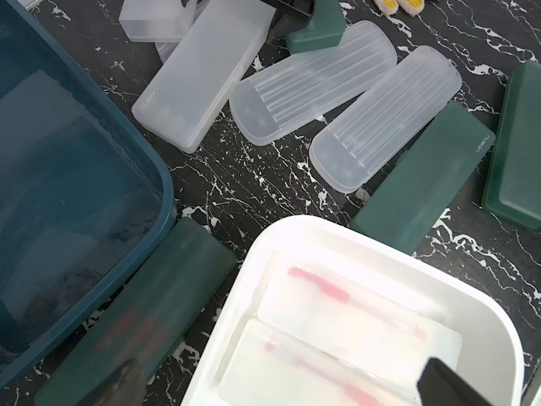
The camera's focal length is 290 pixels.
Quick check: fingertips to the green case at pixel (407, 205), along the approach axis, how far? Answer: 21.9 centimeters
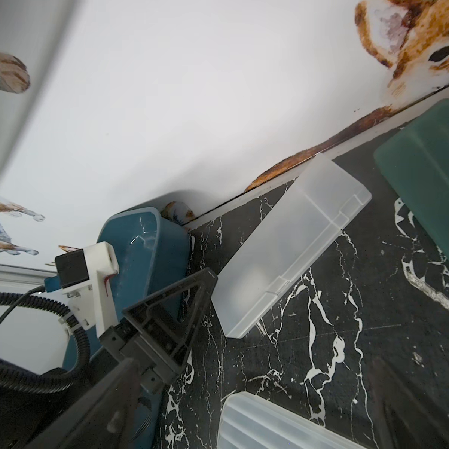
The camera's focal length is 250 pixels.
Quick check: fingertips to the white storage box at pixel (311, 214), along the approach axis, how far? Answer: 17.2 centimeters
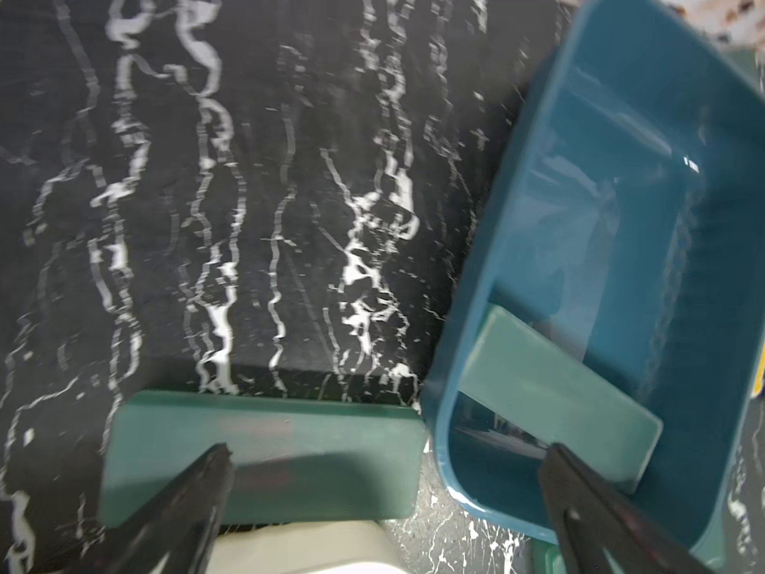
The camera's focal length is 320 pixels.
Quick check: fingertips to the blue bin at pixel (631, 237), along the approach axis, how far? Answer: 22.7 centimeters
